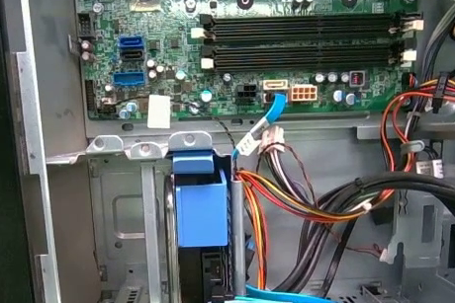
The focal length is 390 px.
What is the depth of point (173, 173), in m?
0.155
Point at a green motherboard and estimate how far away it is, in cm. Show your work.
Location: (152, 18)
Edges: (79, 40), (412, 40)
Size in pixels = 412 - 79 = 333 px
True size: about 23.2 cm
Depth = focal length * true size / size in pixels = 390 * 23.2 / 333 = 27.2 cm
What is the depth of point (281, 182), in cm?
28.8
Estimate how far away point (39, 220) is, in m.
0.153
